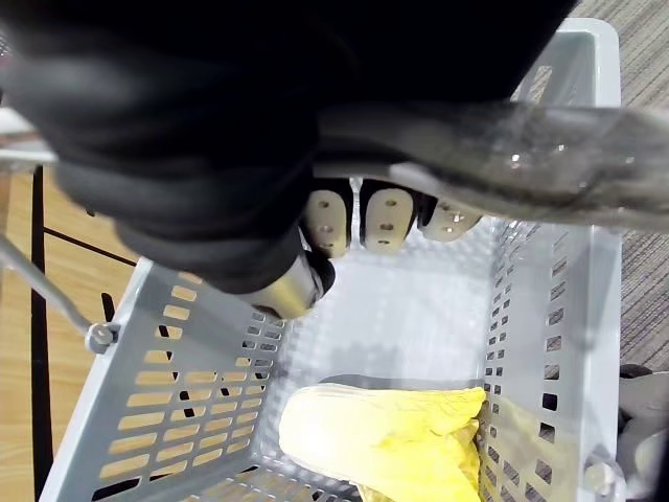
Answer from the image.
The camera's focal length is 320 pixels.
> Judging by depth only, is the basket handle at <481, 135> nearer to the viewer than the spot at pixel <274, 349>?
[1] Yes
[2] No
[1] Yes
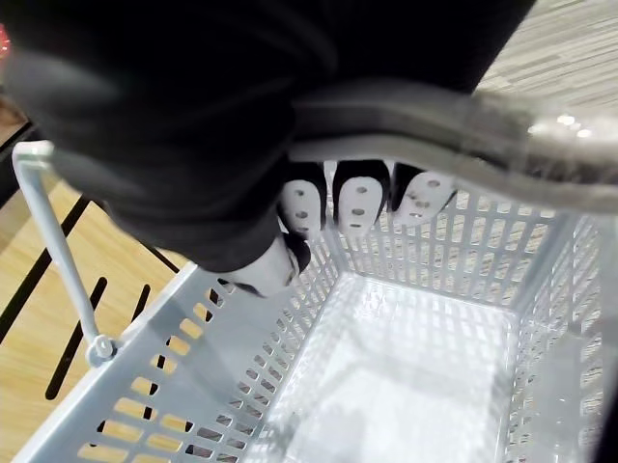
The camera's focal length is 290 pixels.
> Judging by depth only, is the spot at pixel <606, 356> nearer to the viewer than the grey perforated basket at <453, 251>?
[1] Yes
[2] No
[1] Yes
